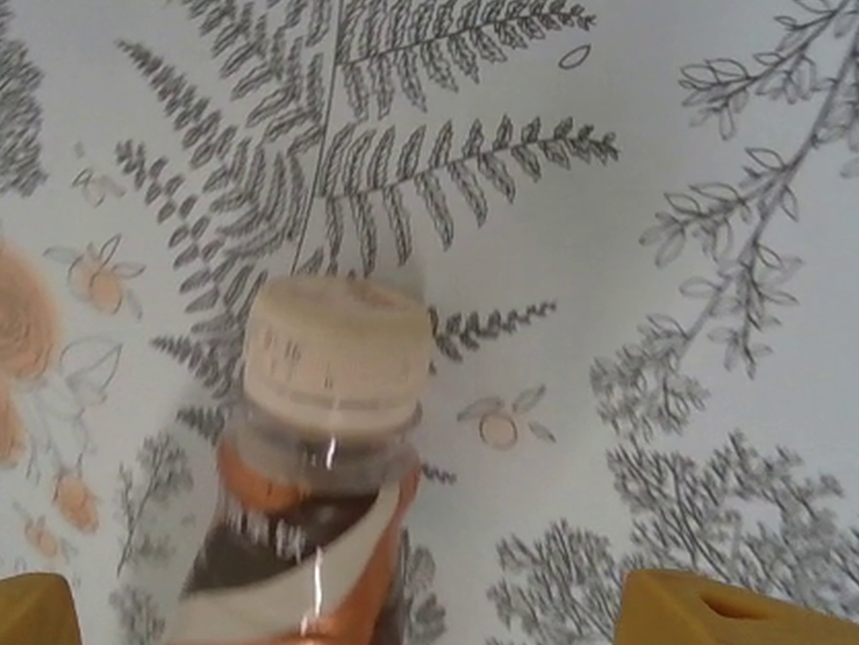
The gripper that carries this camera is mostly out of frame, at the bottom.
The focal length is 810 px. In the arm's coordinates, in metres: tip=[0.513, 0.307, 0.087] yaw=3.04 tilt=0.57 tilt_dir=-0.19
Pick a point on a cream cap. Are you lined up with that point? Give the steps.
Cream cap: at (338, 353)
Where the gripper would land: (546, 384)
Error right in the picture ≈ -0.025 m
Error up in the picture ≈ 0.012 m
Picture right, in the arm's axes = (cos(yaw), sin(yaw)) = (cos(3.04), sin(3.04)) = (-0.995, 0.101)
Picture up, in the arm's axes = (-sin(yaw), cos(yaw)) = (-0.101, -0.995)
Move = error right * picture right + error up * picture up = -0.025 * (-0.995, 0.101) + 0.012 * (-0.101, -0.995) = (0.024, -0.014) m
Goal = tip + move = (0.513, 0.307) + (0.024, -0.014) = (0.537, 0.293) m
Distance to move = sqrt(0.024^2 + (-0.014)^2) = 0.028 m
Lined up (within 0.02 m)? 0.028 >= 0.02, so no
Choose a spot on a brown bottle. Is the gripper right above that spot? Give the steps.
Brown bottle: at (301, 590)
Where the gripper would land: (546, 384)
Error right in the picture ≈ -0.026 m
Error up in the picture ≈ -0.028 m
Picture right, in the arm's axes = (cos(yaw), sin(yaw)) = (cos(3.04), sin(3.04)) = (-0.995, 0.101)
Picture up, in the arm's axes = (-sin(yaw), cos(yaw)) = (-0.101, -0.995)
Move = error right * picture right + error up * picture up = -0.026 * (-0.995, 0.101) + (-0.028) * (-0.101, -0.995) = (0.029, 0.025) m
Goal = tip + move = (0.513, 0.307) + (0.029, 0.025) = (0.542, 0.332) m
Distance to move = sqrt(0.029^2 + 0.025^2) = 0.038 m
Lined up (within 0.02 m)? 0.038 >= 0.02, so no
